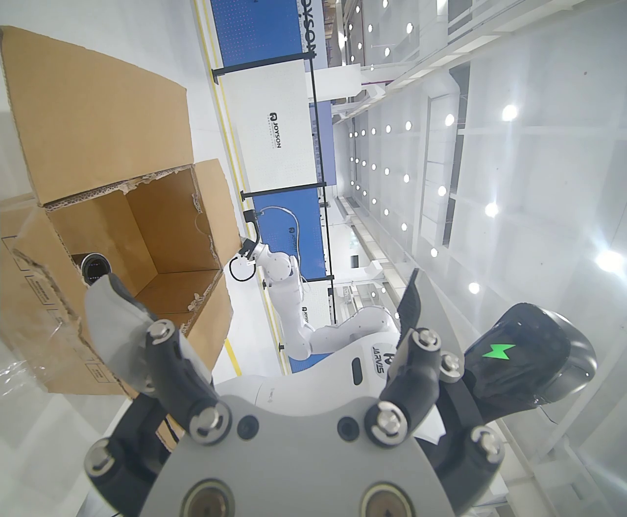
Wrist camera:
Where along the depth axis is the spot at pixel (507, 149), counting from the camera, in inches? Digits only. 161.1
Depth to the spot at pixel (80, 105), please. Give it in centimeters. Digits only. 18.4
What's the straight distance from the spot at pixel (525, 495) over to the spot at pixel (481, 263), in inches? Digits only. 178.1
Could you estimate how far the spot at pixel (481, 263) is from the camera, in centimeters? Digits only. 494.5
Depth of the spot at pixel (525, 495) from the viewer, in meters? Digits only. 3.707
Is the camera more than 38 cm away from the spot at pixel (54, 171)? No
